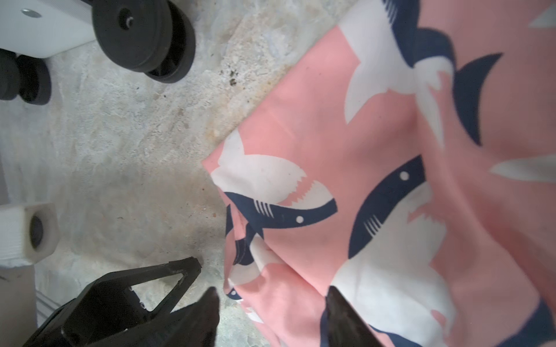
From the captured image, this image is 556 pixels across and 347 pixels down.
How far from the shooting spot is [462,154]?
10.7cm

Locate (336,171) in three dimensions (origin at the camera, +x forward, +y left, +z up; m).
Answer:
(0.135, -0.048, 0.010)

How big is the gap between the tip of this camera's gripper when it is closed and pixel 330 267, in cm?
6.9

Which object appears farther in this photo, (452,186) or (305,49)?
(305,49)

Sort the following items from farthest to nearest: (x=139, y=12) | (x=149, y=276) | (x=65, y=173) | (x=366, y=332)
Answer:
1. (x=65, y=173)
2. (x=149, y=276)
3. (x=139, y=12)
4. (x=366, y=332)

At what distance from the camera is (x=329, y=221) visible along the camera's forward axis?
14.2 cm

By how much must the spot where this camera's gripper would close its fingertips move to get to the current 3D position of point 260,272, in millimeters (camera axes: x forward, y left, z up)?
(56, 4, -12)

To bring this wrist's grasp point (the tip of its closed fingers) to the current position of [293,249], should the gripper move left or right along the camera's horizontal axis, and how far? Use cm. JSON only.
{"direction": "right", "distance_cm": 2.1}

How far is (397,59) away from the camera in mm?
113

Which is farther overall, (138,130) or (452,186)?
(138,130)

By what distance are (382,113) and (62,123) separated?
386 millimetres

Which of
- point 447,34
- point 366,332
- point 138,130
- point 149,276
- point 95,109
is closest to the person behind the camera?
point 366,332

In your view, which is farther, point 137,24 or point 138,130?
point 138,130

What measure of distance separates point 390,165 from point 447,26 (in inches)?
2.82

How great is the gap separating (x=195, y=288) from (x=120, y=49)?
20.9 centimetres

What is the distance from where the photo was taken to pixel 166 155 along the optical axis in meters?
0.20

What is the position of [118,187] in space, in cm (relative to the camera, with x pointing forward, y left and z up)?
(23.9, 18.4, -0.1)

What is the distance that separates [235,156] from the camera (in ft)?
0.54

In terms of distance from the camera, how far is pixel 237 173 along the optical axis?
0.545 ft

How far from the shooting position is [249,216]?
0.521 feet

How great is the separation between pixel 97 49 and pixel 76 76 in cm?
5.3

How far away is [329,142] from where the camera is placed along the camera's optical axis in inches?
5.29

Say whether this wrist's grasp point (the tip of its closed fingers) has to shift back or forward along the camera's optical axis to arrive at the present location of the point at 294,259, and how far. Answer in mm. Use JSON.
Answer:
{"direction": "forward", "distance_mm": 55}

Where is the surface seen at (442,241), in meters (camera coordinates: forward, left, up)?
(0.117, -0.106, -0.031)

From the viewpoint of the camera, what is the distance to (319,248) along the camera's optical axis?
146mm

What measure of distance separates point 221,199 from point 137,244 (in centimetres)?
14.2

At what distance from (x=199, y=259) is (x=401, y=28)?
9.06 inches
